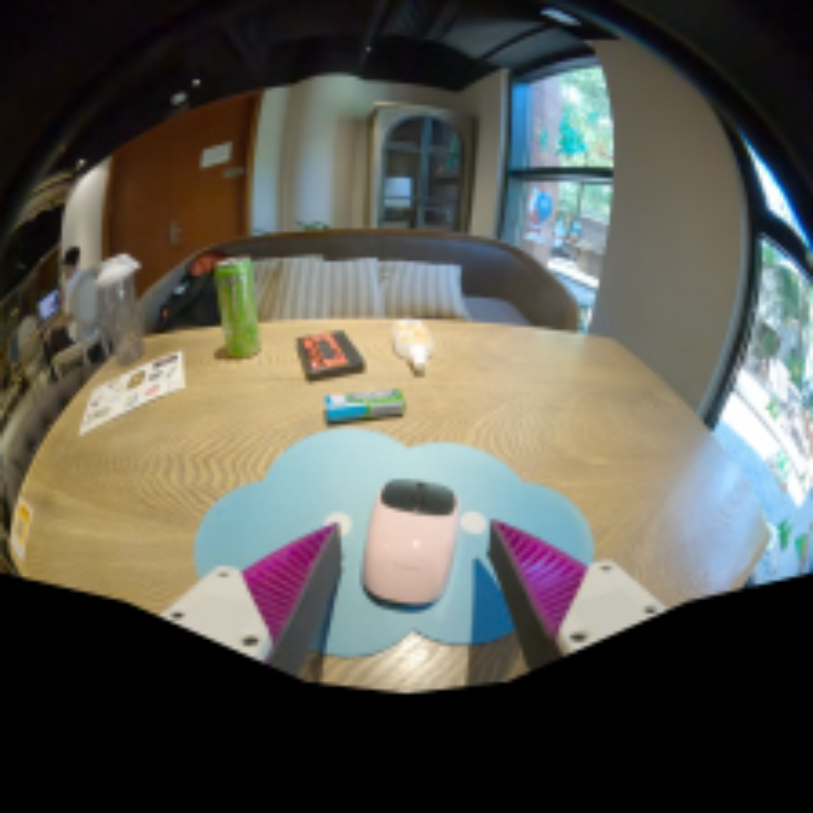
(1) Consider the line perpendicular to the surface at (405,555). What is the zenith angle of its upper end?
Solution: Around 22 degrees
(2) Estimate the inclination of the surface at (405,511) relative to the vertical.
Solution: Around 83 degrees
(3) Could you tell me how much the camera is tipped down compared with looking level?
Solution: Around 35 degrees
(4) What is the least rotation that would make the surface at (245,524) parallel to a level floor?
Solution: Around 0 degrees
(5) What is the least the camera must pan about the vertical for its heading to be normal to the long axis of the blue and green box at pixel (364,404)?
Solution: Around 16 degrees
